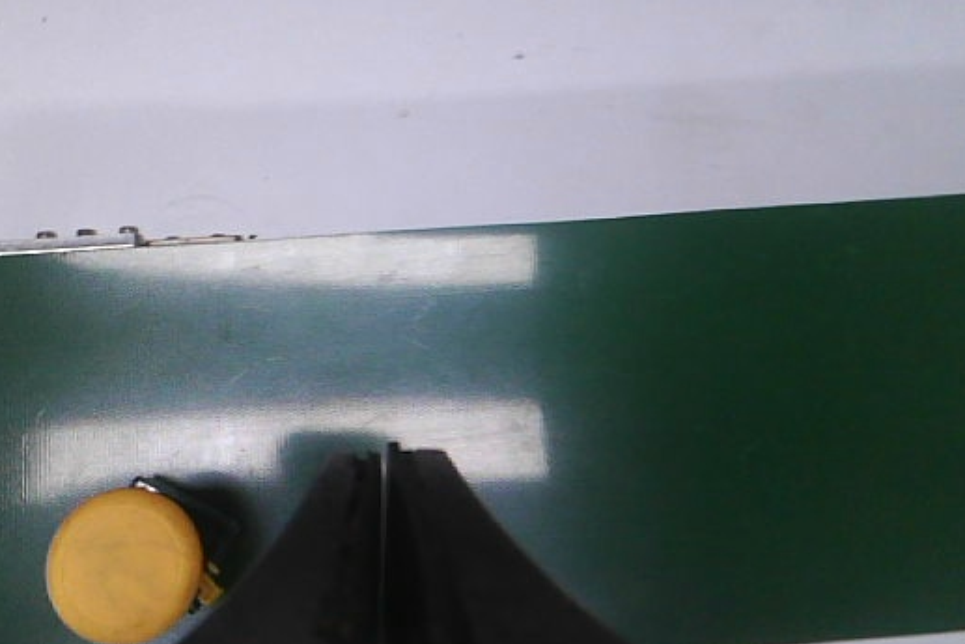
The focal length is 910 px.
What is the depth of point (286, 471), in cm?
30.0
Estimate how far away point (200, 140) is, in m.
0.386
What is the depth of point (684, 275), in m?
0.312
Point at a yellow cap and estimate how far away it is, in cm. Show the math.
Location: (125, 553)
Edges: (47, 566), (202, 566)
Apparent size = 202 − 47 = 155 px
True size ≈ 4.0 cm
Distance = focal length × true size / apparent size = 910 × 4.0 / 155 = 23.5 cm
